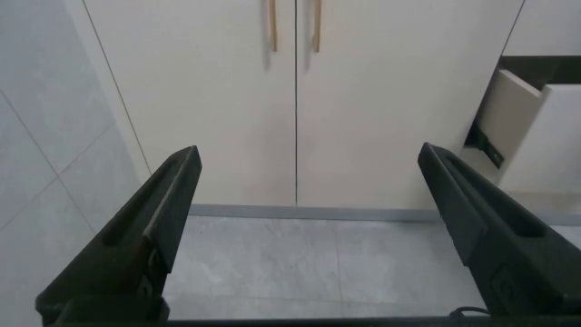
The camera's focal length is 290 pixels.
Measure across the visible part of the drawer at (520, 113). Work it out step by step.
True span ≈ 27.8 cm
Edges: (520, 61), (520, 191)
Span in the image = 191 - 61 = 130 px
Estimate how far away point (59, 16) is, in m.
0.544
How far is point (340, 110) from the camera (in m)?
0.695
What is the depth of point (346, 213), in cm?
98.3
